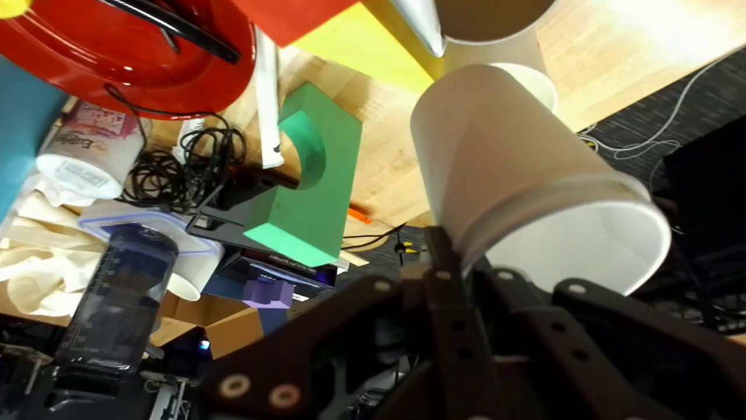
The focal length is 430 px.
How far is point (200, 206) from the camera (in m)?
0.47
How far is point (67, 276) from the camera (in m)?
0.73
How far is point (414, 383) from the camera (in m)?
0.09
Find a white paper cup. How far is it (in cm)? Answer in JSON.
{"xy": [534, 206], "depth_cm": 12.8}
